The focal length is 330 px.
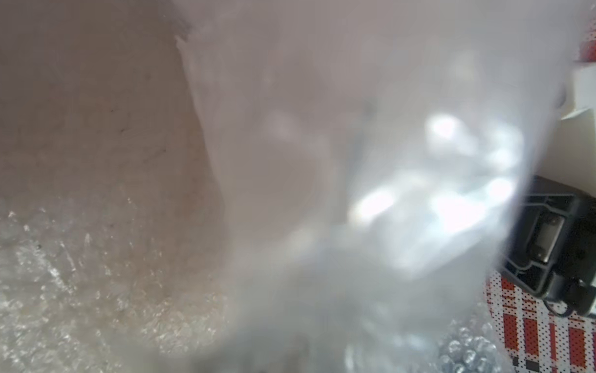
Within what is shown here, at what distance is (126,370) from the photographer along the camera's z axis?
0.188 metres

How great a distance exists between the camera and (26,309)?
14.9 centimetres

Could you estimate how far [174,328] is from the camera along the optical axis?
0.695 feet

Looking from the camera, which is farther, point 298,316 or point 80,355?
point 298,316

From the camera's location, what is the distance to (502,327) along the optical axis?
705mm

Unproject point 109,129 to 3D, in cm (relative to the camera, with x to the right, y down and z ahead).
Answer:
(-10.2, -2.9, 17.1)

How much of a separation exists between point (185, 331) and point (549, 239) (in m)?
0.232

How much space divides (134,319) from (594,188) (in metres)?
0.289

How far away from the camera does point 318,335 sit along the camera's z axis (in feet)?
0.763

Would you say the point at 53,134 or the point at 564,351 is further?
the point at 564,351

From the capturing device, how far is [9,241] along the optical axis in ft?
0.463

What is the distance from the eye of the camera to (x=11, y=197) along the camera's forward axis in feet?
0.460

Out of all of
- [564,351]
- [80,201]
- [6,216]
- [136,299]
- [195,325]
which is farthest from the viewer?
[564,351]

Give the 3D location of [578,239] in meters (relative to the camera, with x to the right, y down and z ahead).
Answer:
(0.168, 0.029, 0.207)

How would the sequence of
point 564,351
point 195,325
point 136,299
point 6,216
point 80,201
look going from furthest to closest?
point 564,351 > point 195,325 > point 136,299 > point 80,201 > point 6,216

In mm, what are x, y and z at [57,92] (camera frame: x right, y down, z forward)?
(-116, -43, 150)

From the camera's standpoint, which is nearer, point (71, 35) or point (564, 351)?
point (71, 35)

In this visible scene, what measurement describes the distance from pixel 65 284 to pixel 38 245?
0.88 inches

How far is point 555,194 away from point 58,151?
0.275m

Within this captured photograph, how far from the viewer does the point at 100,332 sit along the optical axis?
6.91 inches

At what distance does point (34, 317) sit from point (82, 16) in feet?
0.448

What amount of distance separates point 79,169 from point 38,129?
0.97 inches

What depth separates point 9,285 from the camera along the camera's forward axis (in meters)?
0.143
